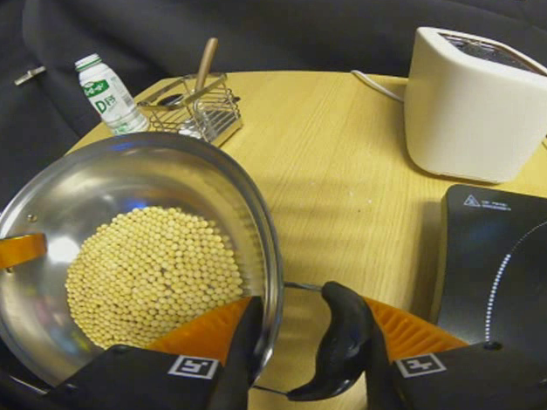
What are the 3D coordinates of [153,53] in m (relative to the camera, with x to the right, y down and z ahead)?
(-0.374, -0.504, 0.573)

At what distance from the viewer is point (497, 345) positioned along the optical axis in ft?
0.170

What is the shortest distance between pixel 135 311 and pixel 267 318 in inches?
4.92

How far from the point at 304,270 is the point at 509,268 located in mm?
166

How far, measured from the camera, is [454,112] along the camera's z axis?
166mm

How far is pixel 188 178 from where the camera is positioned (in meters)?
0.197

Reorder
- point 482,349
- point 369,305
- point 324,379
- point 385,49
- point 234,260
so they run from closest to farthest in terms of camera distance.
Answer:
point 482,349 < point 324,379 < point 369,305 < point 234,260 < point 385,49

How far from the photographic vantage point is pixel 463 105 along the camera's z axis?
152mm

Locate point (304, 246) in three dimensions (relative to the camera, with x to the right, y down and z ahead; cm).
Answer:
(2.7, 4.0, 22.4)

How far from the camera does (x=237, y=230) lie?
18.4cm

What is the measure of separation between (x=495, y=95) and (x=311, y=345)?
0.846ft

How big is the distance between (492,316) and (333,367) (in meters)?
0.118

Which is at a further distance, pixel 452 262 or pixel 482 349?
pixel 452 262

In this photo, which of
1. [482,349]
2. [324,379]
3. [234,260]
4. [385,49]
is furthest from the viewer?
[385,49]

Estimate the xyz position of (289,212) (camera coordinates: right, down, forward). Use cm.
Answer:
(1.5, 0.8, 25.0)

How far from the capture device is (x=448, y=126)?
7.15 inches

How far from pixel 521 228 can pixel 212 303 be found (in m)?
0.246

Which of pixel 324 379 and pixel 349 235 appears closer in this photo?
pixel 324 379

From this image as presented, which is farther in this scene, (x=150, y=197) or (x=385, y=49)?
(x=385, y=49)

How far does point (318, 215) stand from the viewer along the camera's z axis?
23.9cm

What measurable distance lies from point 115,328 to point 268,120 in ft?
1.142

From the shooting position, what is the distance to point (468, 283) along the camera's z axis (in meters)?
0.128

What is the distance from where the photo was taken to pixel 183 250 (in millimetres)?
195
